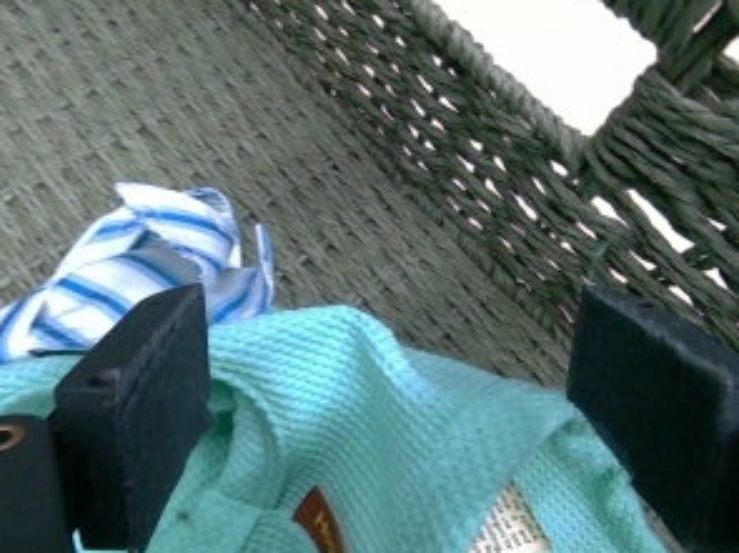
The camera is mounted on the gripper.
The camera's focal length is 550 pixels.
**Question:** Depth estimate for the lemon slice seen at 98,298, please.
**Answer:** not in the image

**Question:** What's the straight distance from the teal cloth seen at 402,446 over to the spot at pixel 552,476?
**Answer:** 5.3 cm

